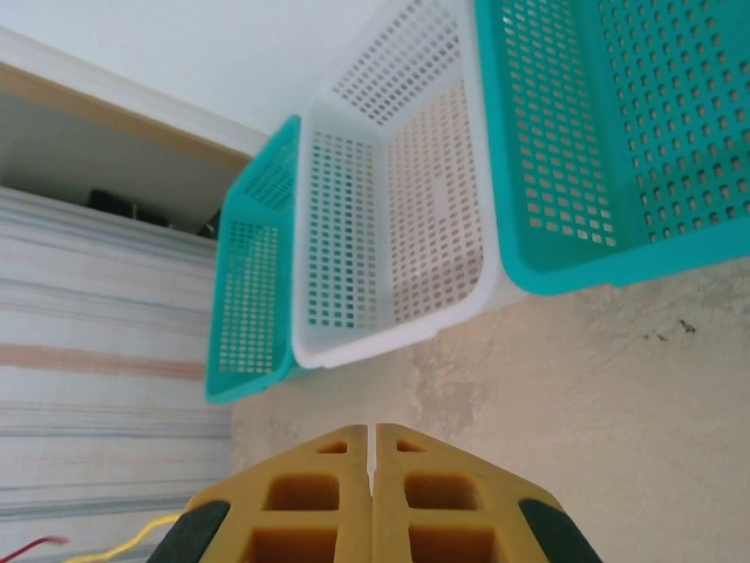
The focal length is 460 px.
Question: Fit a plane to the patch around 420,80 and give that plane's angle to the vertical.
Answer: roughly 17°

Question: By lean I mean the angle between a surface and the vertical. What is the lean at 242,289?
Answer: roughly 10°

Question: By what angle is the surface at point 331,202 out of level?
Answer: roughly 75°

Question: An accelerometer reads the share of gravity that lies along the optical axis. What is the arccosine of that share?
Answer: roughly 55°

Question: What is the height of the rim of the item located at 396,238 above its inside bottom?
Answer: roughly 9.8 cm

